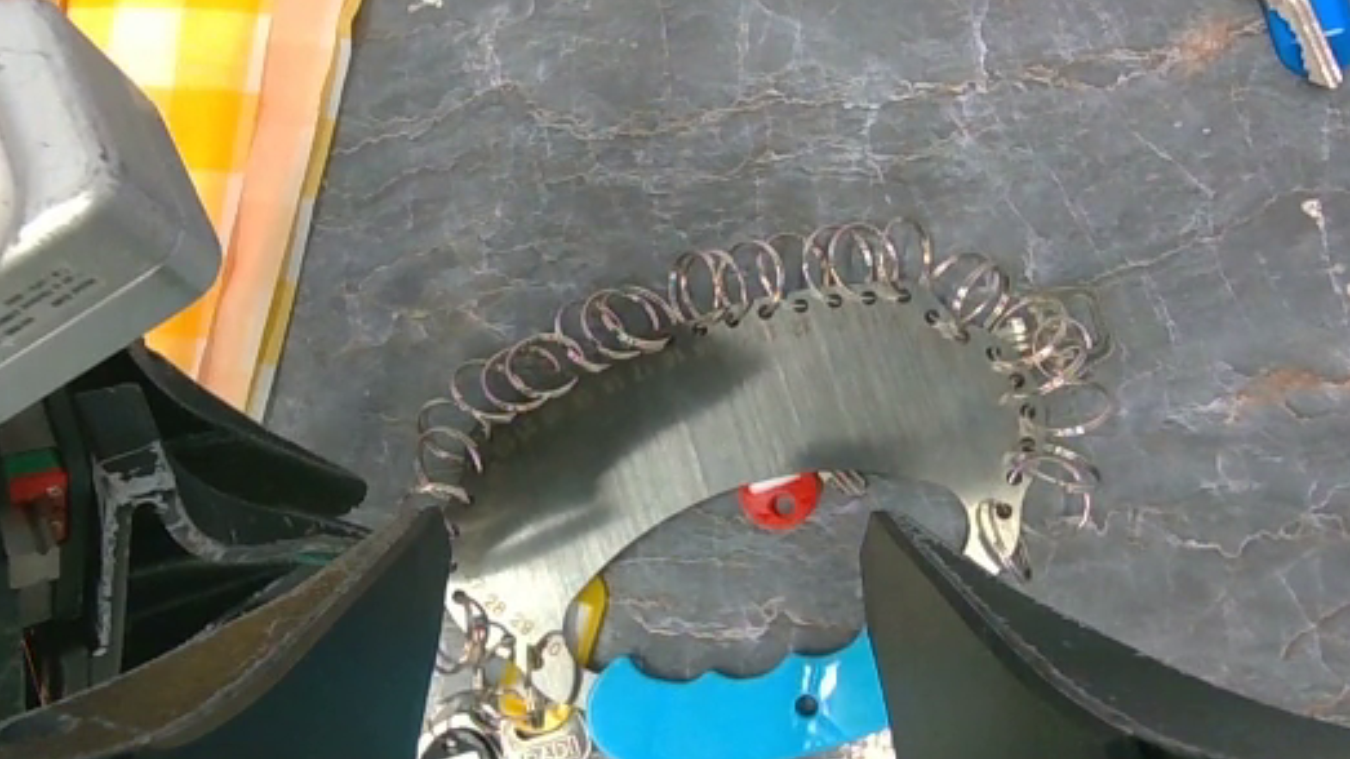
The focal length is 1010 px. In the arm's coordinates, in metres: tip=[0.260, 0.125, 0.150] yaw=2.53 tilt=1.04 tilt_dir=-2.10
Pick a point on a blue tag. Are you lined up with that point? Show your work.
Blue tag: pixel (1333, 3)
Going straight down, the gripper lands at: (725, 548)
Gap right in the image: about 0.174 m
Gap up in the image: about 0.149 m
Image right, in the arm's axes = (cos(yaw), sin(yaw)) = (cos(2.53), sin(2.53)) = (-0.819, 0.574)
Image up, in the arm's axes = (-sin(yaw), cos(yaw)) = (-0.574, -0.819)
Move = gap right * image right + gap up * image up = 0.174 * (-0.819, 0.574) + 0.149 * (-0.574, -0.819) = (-0.228, -0.022) m
New position = tip + move = (0.260, 0.125) + (-0.228, -0.022) = (0.032, 0.103) m
Length of the move = sqrt((-0.228)^2 + (-0.022)^2) = 0.229 m
Lined up (within 0.02 m)? 0.229 >= 0.02, so no
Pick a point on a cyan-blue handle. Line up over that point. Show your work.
Cyan-blue handle: pixel (708, 726)
Going straight down, the gripper lands at: (725, 548)
Gap right in the image: about -0.005 m
Gap up in the image: about -0.047 m
Image right, in the arm's axes = (cos(yaw), sin(yaw)) = (cos(2.53), sin(2.53)) = (-0.819, 0.574)
Image up, in the arm's axes = (-sin(yaw), cos(yaw)) = (-0.574, -0.819)
Move = gap right * image right + gap up * image up = -0.005 * (-0.819, 0.574) + (-0.047) * (-0.574, -0.819) = (0.031, 0.036) m
New position = tip + move = (0.260, 0.125) + (0.031, 0.036) = (0.291, 0.161) m
Length of the move = sqrt(0.031^2 + 0.036^2) = 0.048 m
Lined up before moving (within 0.02 m)? 0.048 >= 0.02, so no
